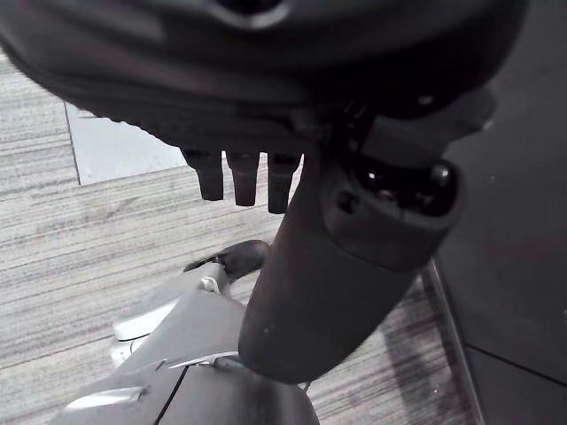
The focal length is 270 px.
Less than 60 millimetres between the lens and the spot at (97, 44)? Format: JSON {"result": true}
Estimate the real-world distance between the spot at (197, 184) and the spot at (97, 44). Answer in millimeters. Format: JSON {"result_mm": 636}
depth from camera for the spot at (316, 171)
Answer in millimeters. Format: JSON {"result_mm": 68}
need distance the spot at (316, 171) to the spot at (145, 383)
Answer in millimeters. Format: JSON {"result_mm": 175}
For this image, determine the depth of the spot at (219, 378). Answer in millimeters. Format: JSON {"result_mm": 164}
